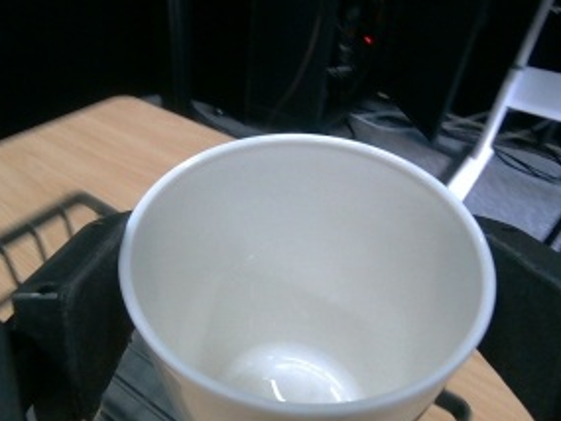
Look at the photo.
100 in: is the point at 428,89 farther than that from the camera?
No
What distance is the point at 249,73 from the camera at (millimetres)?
About 1467 mm
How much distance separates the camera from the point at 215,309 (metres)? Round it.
About 0.13 m
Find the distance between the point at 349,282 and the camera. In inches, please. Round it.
About 5 in
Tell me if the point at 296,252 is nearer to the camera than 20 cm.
Yes
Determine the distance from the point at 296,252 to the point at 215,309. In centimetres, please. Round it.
About 3 cm
